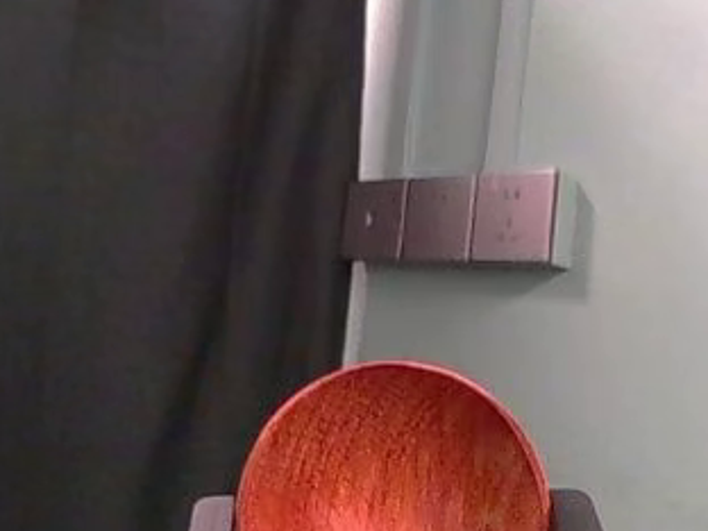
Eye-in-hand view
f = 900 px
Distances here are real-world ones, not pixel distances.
The direct distance between the spot at (518, 116) and the spot at (82, 203) works out to 43.6 cm.
The direct distance between the spot at (28, 334) and the spot at (479, 302) works out to 43.6 cm.
The direct distance between the spot at (538, 280) and the spot at (162, 250) works out to 37.3 cm.
The spot at (518, 116) appears at a camera distance of 88.5 cm.
